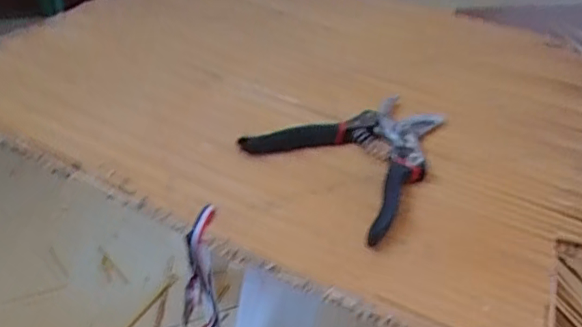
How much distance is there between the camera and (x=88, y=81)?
19.83 inches

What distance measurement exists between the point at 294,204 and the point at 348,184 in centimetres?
5.5

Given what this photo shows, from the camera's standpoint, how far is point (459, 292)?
35.2 centimetres

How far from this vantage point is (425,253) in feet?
1.236

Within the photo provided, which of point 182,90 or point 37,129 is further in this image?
point 182,90

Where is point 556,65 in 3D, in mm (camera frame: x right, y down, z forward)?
(342, -126, 670)

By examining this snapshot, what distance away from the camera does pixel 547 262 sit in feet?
1.249

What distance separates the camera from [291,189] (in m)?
0.411

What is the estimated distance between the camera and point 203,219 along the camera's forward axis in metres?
0.369

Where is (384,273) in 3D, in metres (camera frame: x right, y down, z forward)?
(0.064, 0.076, 0.357)

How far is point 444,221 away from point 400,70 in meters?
0.300

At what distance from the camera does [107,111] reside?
1.535 ft

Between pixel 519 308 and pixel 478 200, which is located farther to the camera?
pixel 478 200

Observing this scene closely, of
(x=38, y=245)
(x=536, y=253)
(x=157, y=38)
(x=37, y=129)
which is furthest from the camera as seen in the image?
(x=38, y=245)

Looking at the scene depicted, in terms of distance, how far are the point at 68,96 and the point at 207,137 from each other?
13.8 centimetres

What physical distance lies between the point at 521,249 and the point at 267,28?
38.4 cm

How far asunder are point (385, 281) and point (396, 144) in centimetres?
14.3

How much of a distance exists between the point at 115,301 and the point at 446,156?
633 millimetres

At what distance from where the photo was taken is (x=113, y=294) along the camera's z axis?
87.5 cm

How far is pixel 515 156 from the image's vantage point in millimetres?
481

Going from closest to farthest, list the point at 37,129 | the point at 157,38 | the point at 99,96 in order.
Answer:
the point at 37,129, the point at 99,96, the point at 157,38

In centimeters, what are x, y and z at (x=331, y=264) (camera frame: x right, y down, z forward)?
(2.8, 7.0, 36.3)

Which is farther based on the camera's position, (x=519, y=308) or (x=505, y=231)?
(x=505, y=231)
